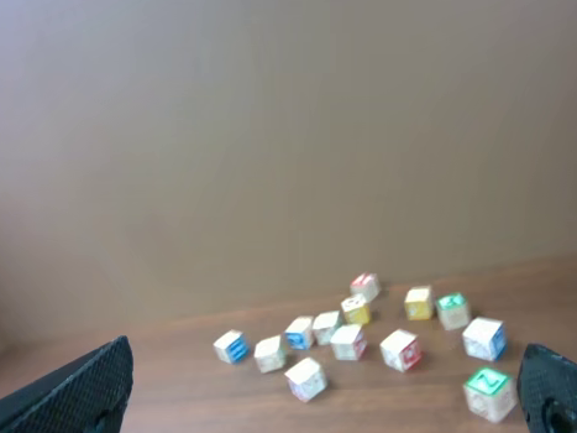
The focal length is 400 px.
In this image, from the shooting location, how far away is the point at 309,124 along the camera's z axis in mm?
600

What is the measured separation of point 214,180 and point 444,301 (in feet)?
1.337

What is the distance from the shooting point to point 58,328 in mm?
930

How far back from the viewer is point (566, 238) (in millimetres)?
532

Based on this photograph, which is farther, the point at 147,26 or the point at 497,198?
the point at 147,26

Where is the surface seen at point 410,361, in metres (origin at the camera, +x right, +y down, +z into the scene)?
(0.138, 0.164, 0.440)

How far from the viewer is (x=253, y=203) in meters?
0.673

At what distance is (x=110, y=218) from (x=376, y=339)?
540 mm

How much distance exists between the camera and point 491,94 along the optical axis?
50.7cm

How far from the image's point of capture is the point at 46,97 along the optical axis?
2.382ft

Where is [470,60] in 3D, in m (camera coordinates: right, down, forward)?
(0.238, -0.205, 0.503)

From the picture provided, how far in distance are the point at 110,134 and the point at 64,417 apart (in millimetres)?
713

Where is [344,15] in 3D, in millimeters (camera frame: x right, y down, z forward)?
(76, -272, 535)

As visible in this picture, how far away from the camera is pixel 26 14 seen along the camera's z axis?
0.682m

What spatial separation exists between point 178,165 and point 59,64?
254mm

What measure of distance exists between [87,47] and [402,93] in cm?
50.5

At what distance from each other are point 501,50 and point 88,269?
32.36 inches

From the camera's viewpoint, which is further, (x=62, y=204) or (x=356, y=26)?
(x=62, y=204)

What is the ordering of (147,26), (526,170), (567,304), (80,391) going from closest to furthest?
(80,391)
(567,304)
(526,170)
(147,26)

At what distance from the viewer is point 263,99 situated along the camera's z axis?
609mm

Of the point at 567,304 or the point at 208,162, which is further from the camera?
the point at 208,162

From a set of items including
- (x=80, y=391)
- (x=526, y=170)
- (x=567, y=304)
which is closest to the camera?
(x=80, y=391)

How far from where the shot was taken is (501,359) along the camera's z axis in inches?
15.83
